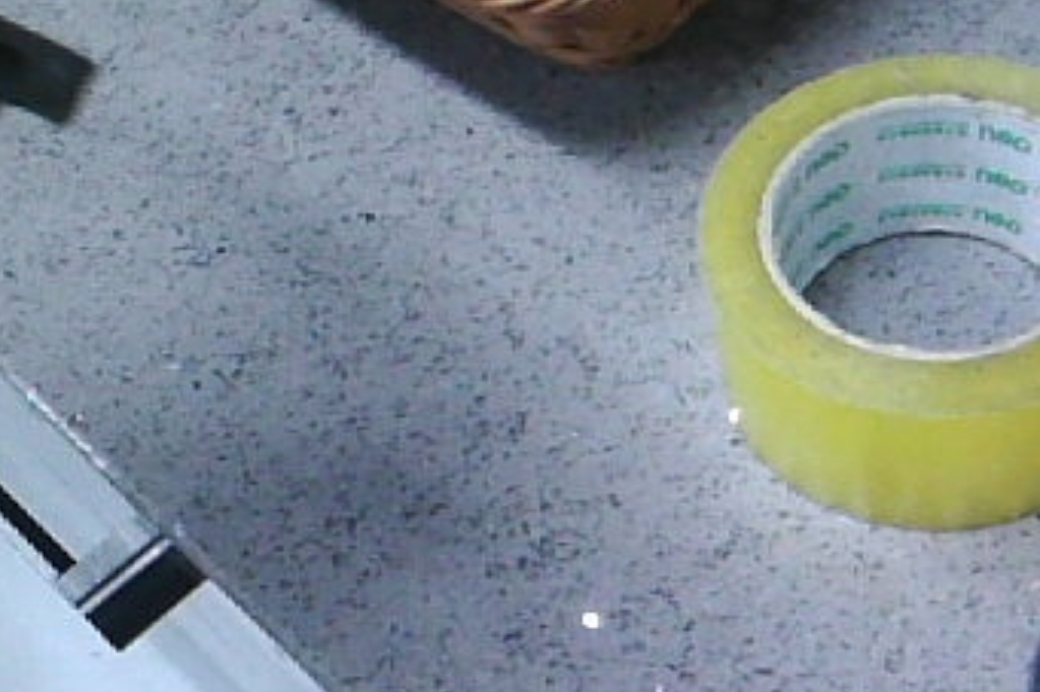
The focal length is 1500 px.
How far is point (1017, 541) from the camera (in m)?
0.351
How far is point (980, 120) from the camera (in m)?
0.371
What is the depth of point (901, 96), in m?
0.372
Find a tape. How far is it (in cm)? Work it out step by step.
Position in the image: (995, 150)
Edges: (942, 56), (942, 525)
Size in pixels = 525 - 56 = 469 px
Actual size ~ 11.9 cm
Distance = focal length * actual size / size in pixels = 1500 * 11.9 / 469 = 38.1 cm
